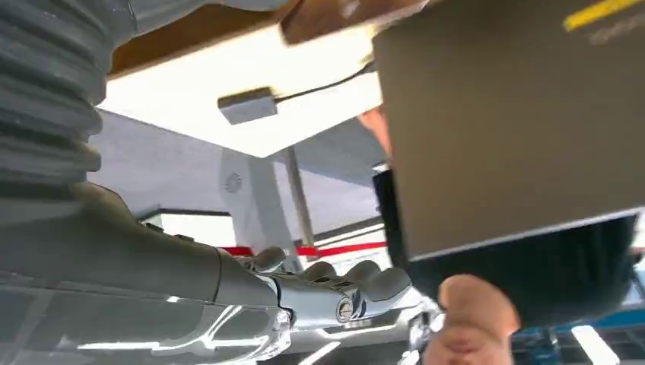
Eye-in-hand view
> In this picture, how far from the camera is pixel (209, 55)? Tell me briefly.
335 mm.
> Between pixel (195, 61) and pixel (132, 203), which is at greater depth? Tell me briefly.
pixel (132, 203)
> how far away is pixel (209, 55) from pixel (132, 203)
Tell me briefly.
roughly 3043 mm
